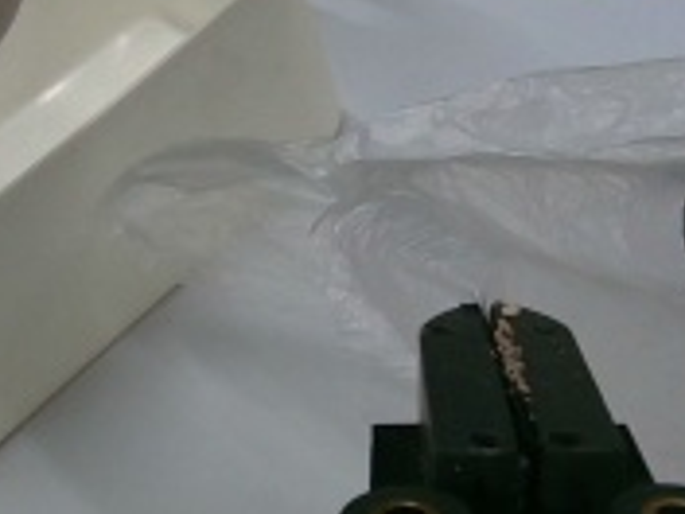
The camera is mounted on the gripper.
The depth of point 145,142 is 29.8 centimetres.
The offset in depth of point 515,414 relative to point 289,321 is -23.8 centimetres.
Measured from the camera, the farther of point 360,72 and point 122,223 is point 360,72.
